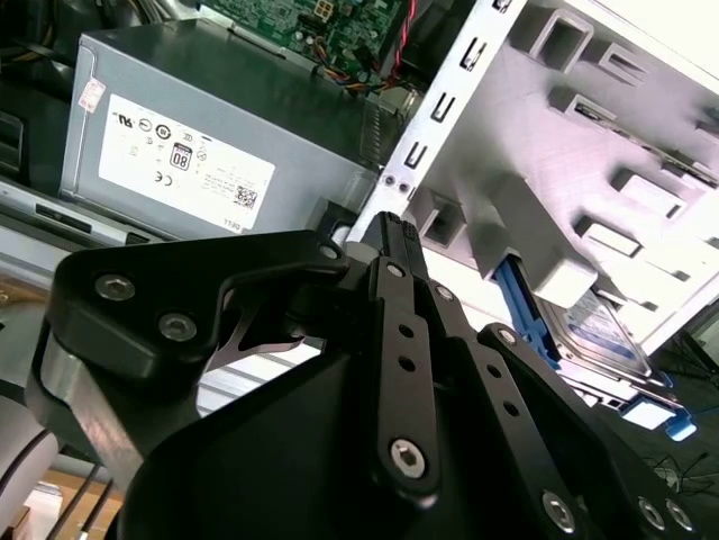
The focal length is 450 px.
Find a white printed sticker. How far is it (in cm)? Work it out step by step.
Position in the image: (155, 156)
Opposite edges: (104, 134), (262, 199)
Span in pixels = sqrt((262 - 104)**2 + (199 - 134)**2) = 171 px
Physical span ~ 7.7 cm
Distance = focal length * physical span / span in pixels = 450 * 7.7 / 171 = 20.3 cm
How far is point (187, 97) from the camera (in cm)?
19.3
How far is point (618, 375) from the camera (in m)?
0.279
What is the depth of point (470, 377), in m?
0.092
